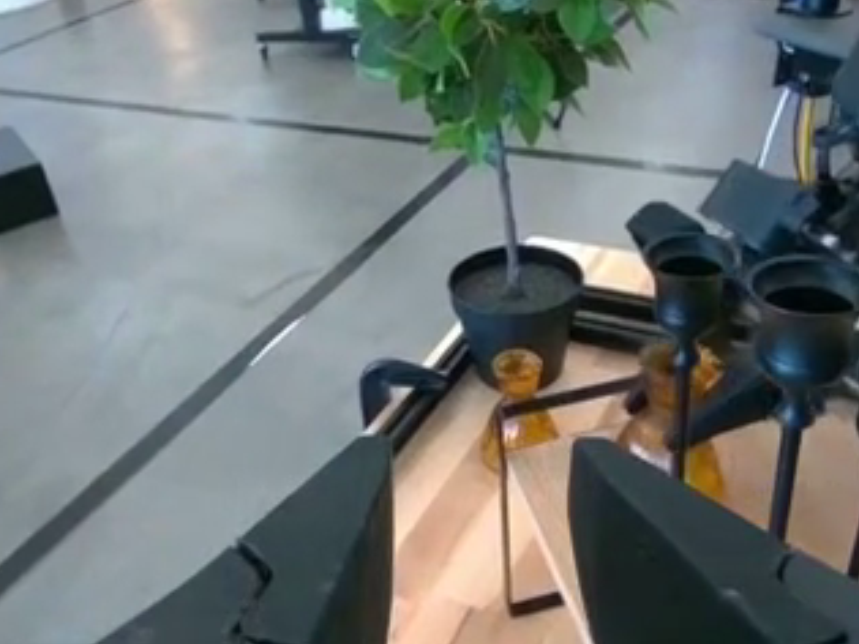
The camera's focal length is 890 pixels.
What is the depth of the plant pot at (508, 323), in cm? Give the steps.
Real size ≈ 9.7 cm
Edges: (459, 316), (571, 316)
Apparent size = 571 - 459 = 112 px
Distance from the camera = focal length · real size / apparent size = 890 · 9.7 / 112 = 77.1 cm
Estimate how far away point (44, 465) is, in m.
2.14
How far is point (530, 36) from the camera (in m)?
0.59
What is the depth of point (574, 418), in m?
0.75
